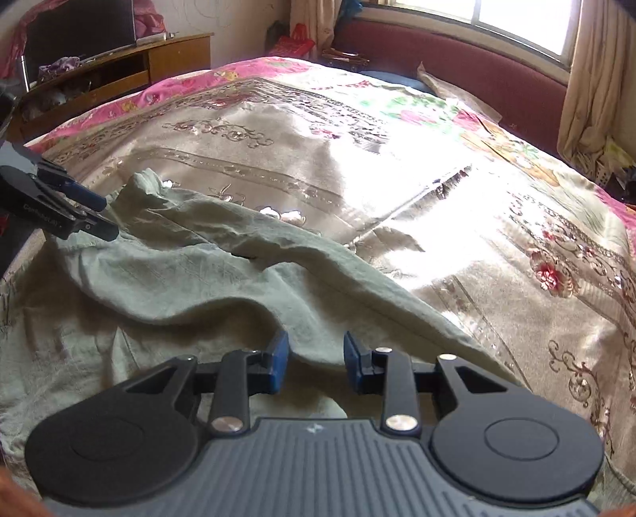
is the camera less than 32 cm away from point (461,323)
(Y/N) Y
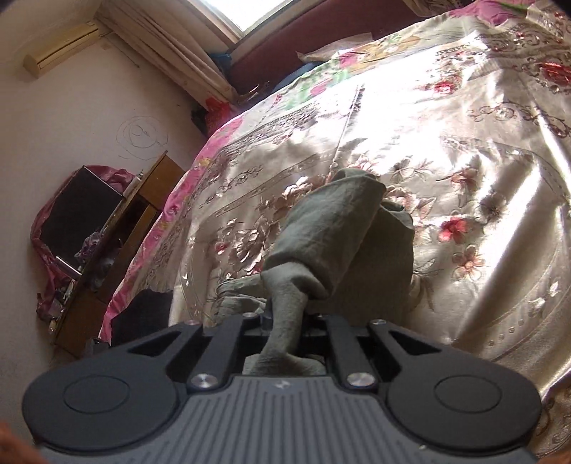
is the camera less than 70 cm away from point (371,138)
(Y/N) Y
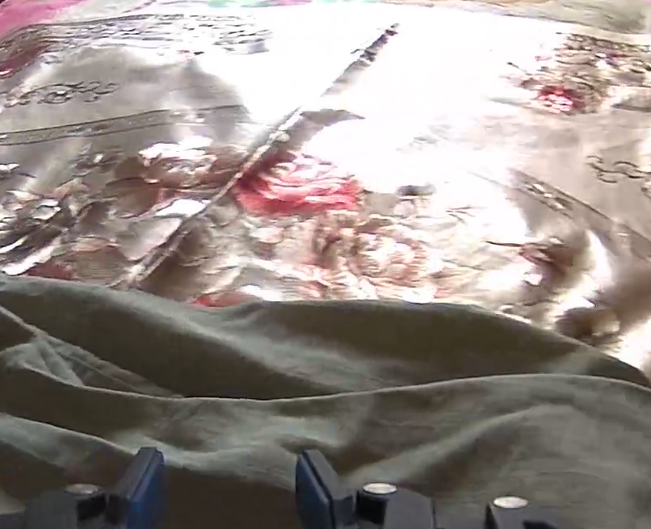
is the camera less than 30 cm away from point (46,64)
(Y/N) N
